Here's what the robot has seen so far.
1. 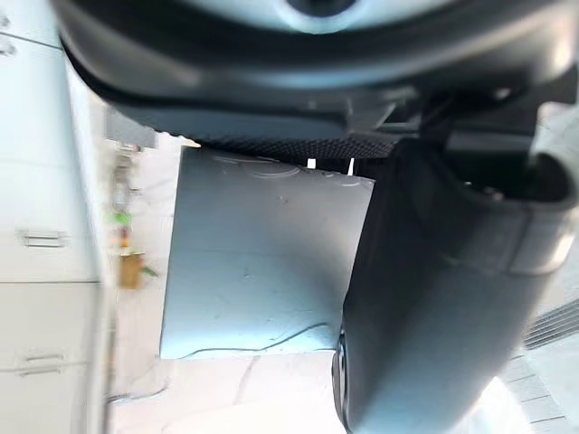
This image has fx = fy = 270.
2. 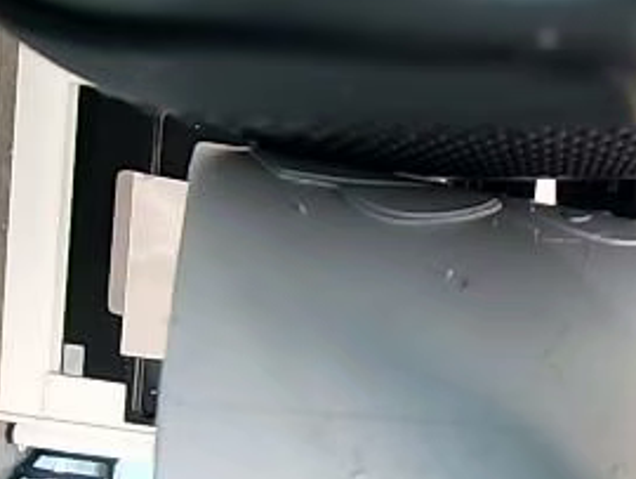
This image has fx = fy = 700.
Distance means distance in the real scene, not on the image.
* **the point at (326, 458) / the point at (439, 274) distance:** 24 millimetres.
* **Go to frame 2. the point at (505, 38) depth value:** 50 millimetres.
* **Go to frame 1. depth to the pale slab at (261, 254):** 80 millimetres.
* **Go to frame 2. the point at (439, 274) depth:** 80 millimetres.
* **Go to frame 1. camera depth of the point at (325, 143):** 72 millimetres.
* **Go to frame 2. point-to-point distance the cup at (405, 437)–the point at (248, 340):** 19 millimetres.
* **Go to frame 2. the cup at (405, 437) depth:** 74 millimetres.
